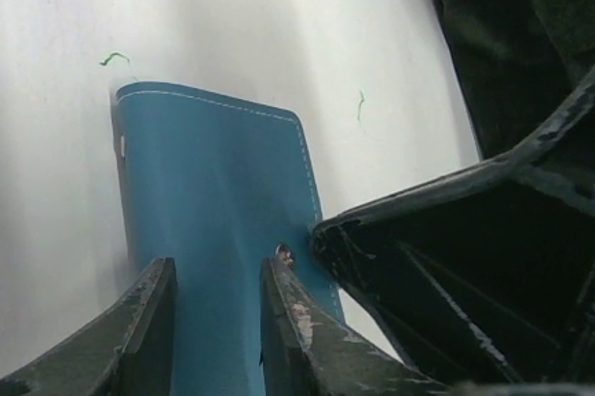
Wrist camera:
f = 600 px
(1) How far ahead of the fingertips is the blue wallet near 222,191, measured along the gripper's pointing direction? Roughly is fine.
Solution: 3 centimeters.
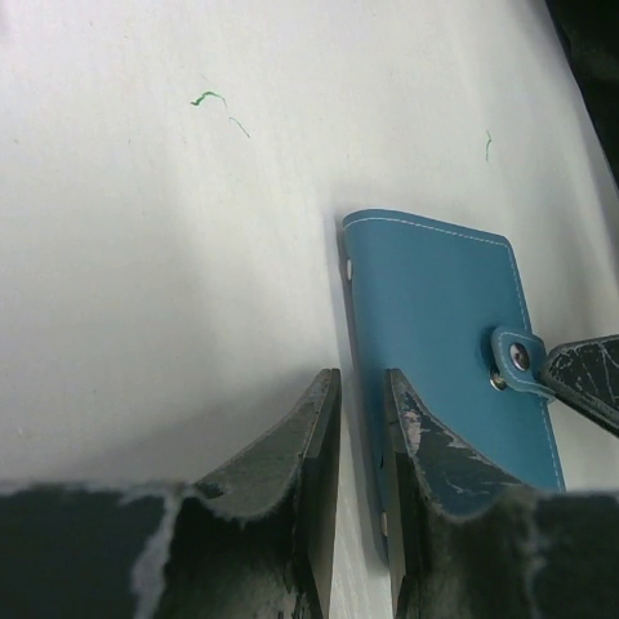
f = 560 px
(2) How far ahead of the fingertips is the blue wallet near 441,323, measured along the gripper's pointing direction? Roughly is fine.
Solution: 3 centimeters.
